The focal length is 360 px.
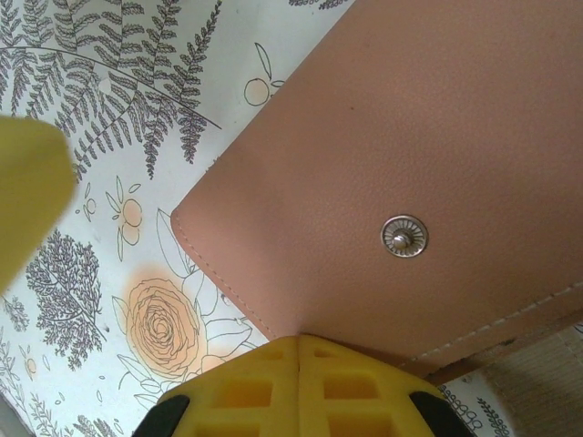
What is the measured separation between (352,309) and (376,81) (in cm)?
4.8

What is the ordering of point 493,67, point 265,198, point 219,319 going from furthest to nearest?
1. point 219,319
2. point 265,198
3. point 493,67

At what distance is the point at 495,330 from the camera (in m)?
0.066

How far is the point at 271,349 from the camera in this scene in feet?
0.268

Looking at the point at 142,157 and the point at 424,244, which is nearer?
the point at 424,244

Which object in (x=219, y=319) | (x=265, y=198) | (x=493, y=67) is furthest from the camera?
(x=219, y=319)

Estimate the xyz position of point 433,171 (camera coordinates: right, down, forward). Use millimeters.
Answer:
(26, -9, 66)

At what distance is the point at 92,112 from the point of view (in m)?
0.137

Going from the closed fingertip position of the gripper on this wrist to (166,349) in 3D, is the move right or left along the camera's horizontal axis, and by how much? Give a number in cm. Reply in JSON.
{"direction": "left", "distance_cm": 4.9}

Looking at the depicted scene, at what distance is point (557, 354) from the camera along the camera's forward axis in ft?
0.236

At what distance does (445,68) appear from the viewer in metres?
0.062

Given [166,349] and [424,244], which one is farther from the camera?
[166,349]

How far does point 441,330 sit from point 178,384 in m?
0.101

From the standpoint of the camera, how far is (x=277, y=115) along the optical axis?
0.080m

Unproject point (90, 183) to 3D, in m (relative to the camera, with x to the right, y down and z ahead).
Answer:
(-0.082, -0.014, 0.142)

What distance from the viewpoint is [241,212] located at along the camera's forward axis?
0.292 ft

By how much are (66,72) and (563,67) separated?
164 millimetres

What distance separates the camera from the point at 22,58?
155 mm

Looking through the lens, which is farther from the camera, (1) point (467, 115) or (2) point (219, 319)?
(2) point (219, 319)

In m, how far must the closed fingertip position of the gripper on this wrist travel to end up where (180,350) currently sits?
0.055

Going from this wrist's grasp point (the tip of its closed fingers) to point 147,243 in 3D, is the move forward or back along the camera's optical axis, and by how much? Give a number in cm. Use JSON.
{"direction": "forward", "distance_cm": 3.6}

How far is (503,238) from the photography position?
0.062 meters

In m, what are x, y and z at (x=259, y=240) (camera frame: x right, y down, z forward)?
(-0.009, 0.006, 0.088)

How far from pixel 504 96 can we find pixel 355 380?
5.9 centimetres

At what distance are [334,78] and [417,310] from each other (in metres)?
0.050

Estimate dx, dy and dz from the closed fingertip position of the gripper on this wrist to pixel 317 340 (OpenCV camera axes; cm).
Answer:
(0.4, -0.6, -0.8)
